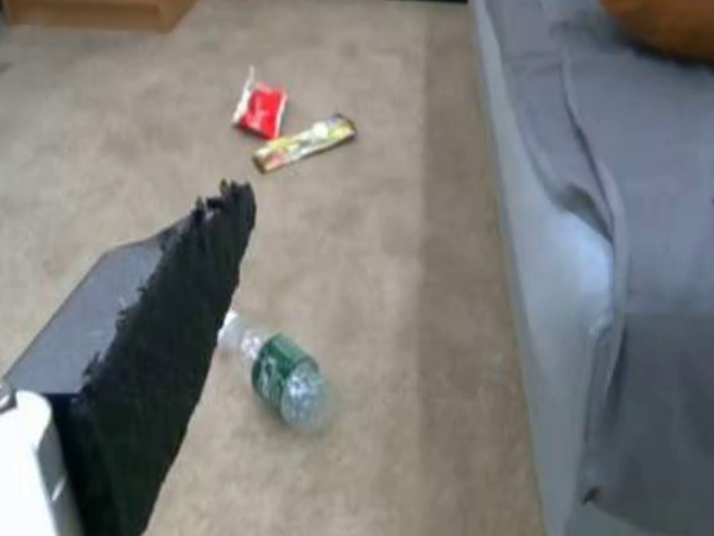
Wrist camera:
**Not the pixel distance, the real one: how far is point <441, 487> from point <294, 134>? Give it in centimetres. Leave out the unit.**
70.8

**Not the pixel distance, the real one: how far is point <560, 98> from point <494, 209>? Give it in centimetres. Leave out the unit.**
48.4

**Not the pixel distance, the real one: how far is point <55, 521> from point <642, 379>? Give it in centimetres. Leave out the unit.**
39.7

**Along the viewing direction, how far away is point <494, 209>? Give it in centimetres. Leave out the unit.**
104.0

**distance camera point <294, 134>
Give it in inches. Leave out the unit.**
47.9

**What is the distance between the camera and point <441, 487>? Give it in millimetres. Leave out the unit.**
673

